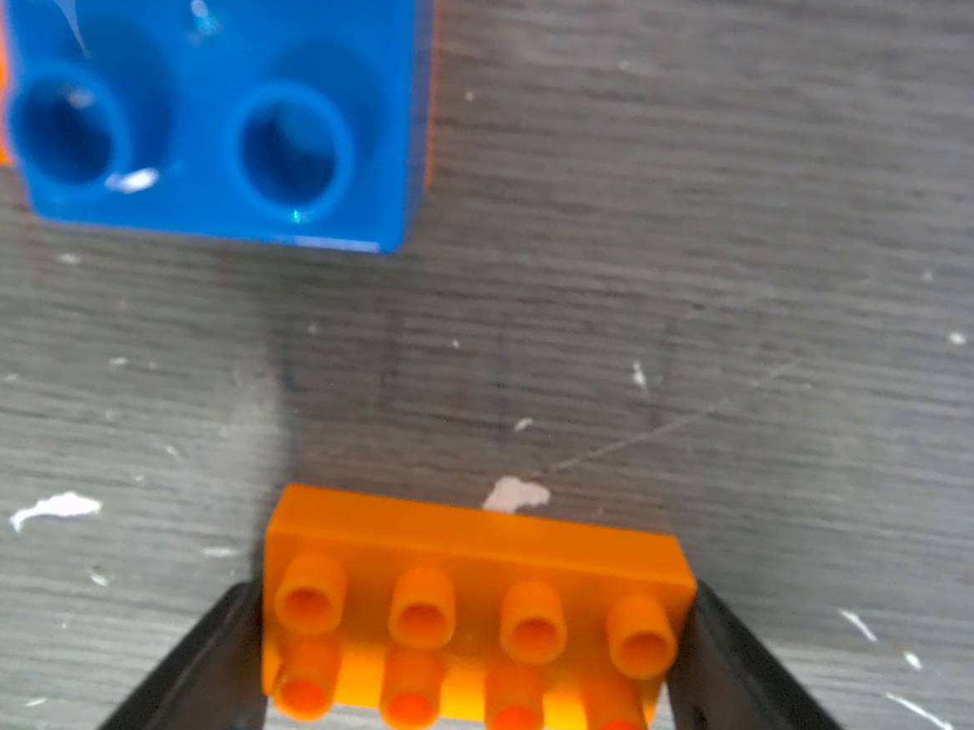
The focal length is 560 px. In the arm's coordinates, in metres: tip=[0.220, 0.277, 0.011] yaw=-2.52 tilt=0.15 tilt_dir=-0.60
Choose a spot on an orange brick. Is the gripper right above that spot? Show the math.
Orange brick: at (510, 623)
Going straight down, the gripper lands at: (492, 606)
Gap right in the image ≈ 0.003 m
Gap up in the image ≈ 0.010 m (as if seen from straight overhead; perspective puts the point's pixel below the landing spot)
Image right, in the arm's axes = (cos(yaw), sin(yaw)) = (cos(-2.52), sin(-2.52)) = (-0.813, -0.582)
Image up, in the arm's axes = (-sin(yaw), cos(yaw)) = (0.582, -0.813)
Move = gap right · image right + gap up · image up = 0.003 · (-0.813, -0.582) + 0.010 · (0.582, -0.813) = (0.003, -0.010) m
Target = tip + move = (0.220, 0.277) + (0.003, -0.010) = (0.223, 0.267) m
Distance to move = √(0.003² + (-0.010)²) = 0.010 m
Lined up (within 0.02 m)? 0.010 < 0.02, so yes
